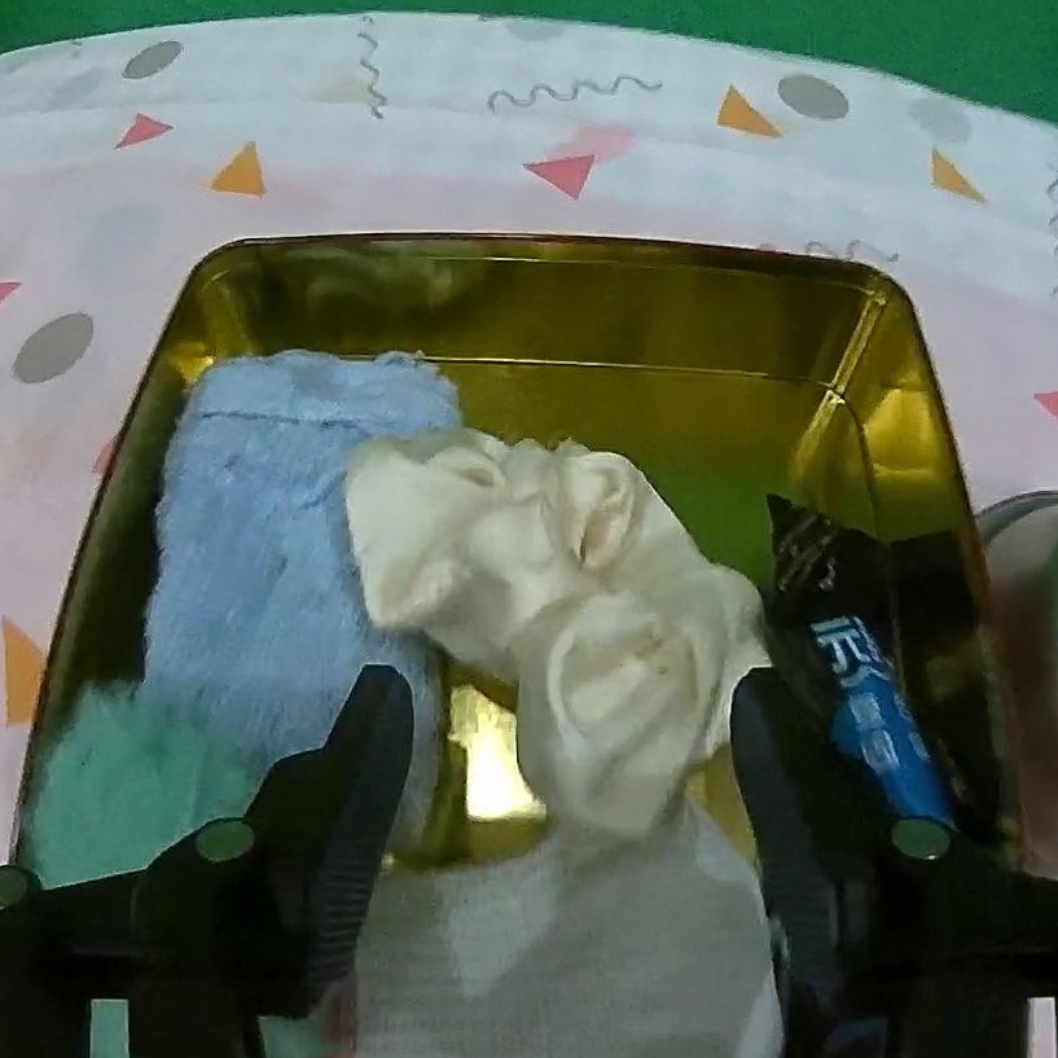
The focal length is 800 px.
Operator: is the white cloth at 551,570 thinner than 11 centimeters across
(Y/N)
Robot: Y
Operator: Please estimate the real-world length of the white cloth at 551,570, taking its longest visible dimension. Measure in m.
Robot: around 0.080 meters
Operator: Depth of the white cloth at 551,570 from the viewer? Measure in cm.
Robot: around 13.5 centimeters
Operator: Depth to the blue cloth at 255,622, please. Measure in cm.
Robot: around 14.2 centimeters
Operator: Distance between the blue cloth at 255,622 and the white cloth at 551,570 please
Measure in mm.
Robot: around 58 millimeters
